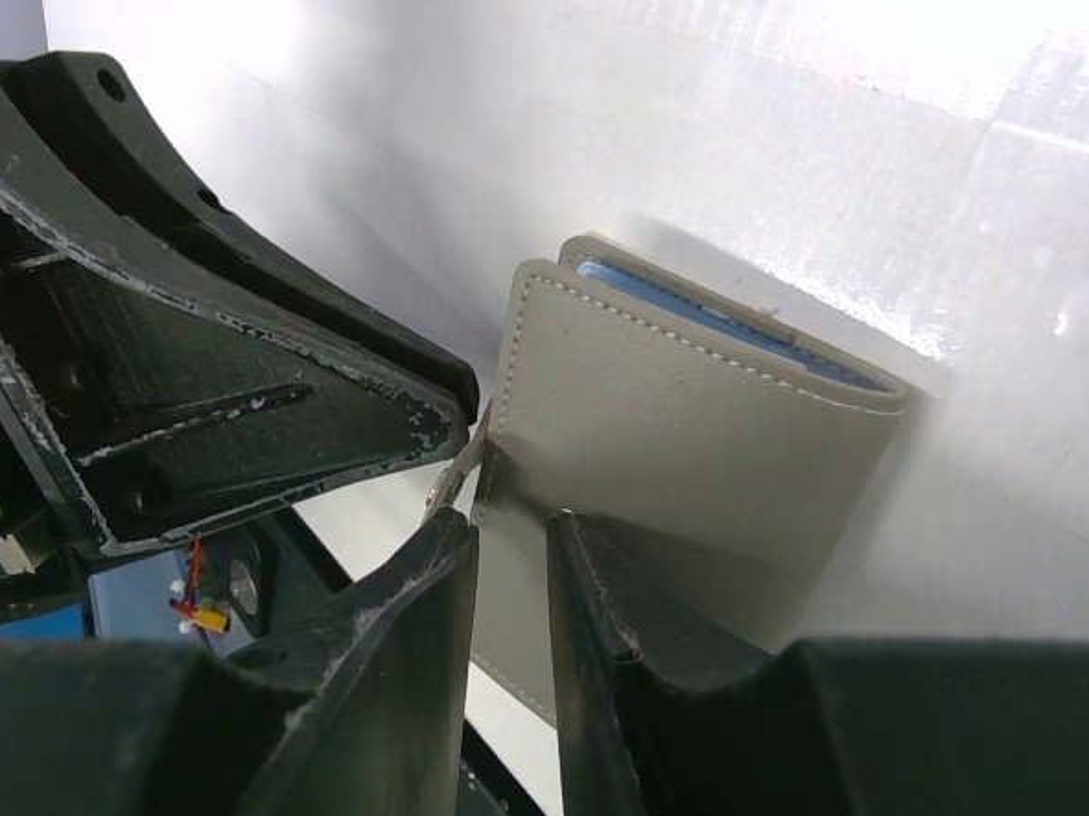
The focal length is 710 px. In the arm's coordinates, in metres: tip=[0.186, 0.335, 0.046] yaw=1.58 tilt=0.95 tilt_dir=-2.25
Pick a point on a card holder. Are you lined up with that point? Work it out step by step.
Card holder: at (660, 409)
Spot straight below the gripper: (526, 528)
Gap right in the picture ~ 0.028 m
Gap up in the picture ~ 0.032 m
Picture right, in the arm's axes = (cos(yaw), sin(yaw)) = (cos(1.58), sin(1.58)) = (-0.009, 1.000)
Picture up, in the arm's axes = (-sin(yaw), cos(yaw)) = (-1.000, -0.009)
Move = gap right * picture right + gap up * picture up = 0.028 * (-0.009, 1.000) + 0.032 * (-1.000, -0.009) = (-0.032, 0.028) m
Target = tip + move = (0.186, 0.335) + (-0.032, 0.028) = (0.154, 0.363) m
Distance to move = sqrt((-0.032)**2 + 0.028**2) = 0.043 m
Lined up (within 0.02 m)? 0.043 >= 0.02, so no
